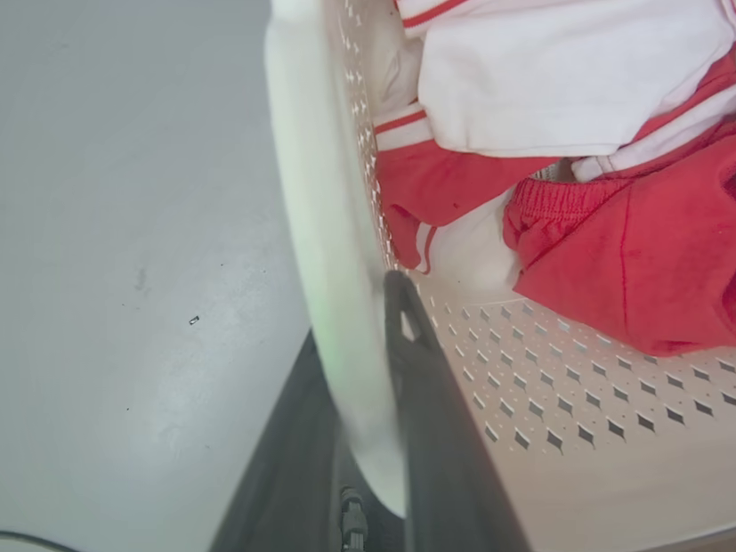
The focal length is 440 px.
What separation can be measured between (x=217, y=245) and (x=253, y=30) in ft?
0.599

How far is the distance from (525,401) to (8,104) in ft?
1.570

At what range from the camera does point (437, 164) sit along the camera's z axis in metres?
0.247

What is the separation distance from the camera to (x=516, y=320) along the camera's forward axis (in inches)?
10.73

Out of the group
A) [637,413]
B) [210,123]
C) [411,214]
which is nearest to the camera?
[637,413]

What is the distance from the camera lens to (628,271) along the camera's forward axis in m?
0.229

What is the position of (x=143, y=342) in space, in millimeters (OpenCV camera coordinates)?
(-205, 60, 406)

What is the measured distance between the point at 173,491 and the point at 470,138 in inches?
16.94

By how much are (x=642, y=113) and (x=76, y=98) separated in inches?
16.98

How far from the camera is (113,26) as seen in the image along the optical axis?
1.196 feet

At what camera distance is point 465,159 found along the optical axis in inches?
9.53

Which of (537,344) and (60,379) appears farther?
(60,379)

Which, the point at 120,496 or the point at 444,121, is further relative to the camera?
the point at 120,496

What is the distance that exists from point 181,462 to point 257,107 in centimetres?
34.1

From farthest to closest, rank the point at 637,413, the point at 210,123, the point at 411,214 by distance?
the point at 210,123
the point at 411,214
the point at 637,413

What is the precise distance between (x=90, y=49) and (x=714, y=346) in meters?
0.505

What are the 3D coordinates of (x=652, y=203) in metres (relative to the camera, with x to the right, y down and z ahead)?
(0.147, -0.038, 0.218)

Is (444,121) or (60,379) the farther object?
(60,379)

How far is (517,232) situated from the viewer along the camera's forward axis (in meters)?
0.266

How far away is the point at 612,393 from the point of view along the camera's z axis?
22.0cm

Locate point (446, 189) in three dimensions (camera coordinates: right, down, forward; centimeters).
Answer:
(4.5, -5.0, 24.8)

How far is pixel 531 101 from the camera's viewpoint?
219mm

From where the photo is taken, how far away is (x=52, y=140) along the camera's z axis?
37.8 centimetres
